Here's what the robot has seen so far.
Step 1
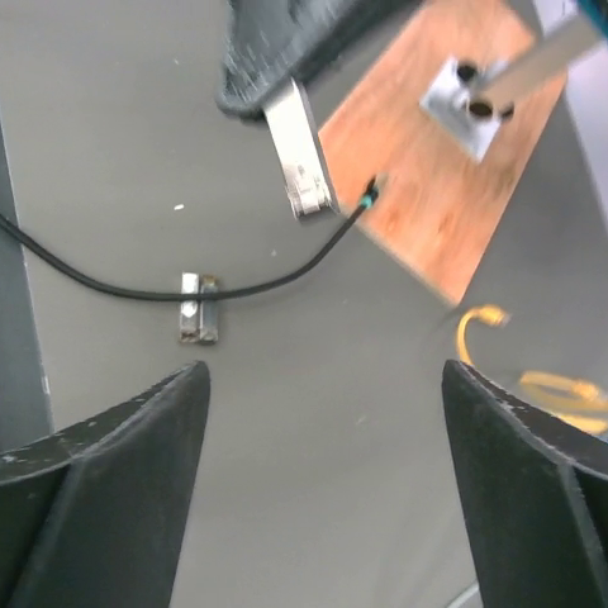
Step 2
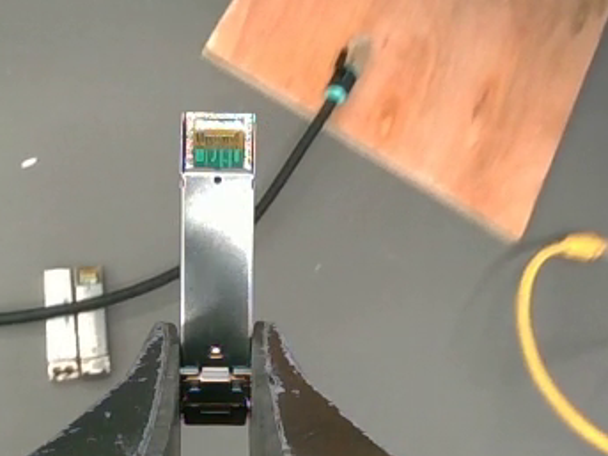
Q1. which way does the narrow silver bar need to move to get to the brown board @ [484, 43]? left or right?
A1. Right.

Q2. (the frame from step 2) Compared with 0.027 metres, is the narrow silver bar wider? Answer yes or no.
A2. No.

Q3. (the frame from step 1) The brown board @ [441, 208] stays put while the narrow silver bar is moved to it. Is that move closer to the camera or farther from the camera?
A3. Farther.

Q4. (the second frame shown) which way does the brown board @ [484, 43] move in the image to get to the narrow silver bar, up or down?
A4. Down.

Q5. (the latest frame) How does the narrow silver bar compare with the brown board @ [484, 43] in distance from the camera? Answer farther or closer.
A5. Closer.

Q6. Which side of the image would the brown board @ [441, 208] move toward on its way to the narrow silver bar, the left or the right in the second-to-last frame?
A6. Left.

